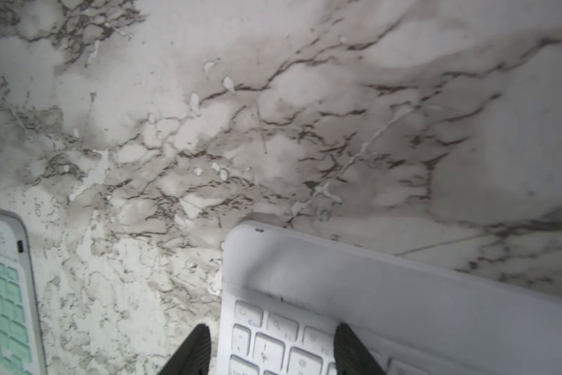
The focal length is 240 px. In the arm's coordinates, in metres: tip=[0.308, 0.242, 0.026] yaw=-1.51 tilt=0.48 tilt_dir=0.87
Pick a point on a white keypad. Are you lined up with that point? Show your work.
White keypad: pixel (303, 363)
Spot straight below the gripper: (283, 323)
Offset right in the image ≈ 0.009 m
Offset up in the image ≈ -0.016 m
Image right, in the arm's axes = (cos(yaw), sin(yaw)) = (cos(-1.51), sin(-1.51)) = (0.061, -0.998)
Image up, in the arm's axes = (-sin(yaw), cos(yaw)) = (0.998, 0.061)
Move = offset right * image right + offset up * image up = 0.009 * (0.061, -0.998) + (-0.016) * (0.998, 0.061) = (-0.015, -0.010) m
Goal = tip + move = (0.308, 0.242) + (-0.015, -0.010) = (0.293, 0.232) m
Distance to move = sqrt((-0.015)^2 + (-0.010)^2) = 0.018 m
Lined up (within 0.02 m)? 0.018 < 0.02, so yes
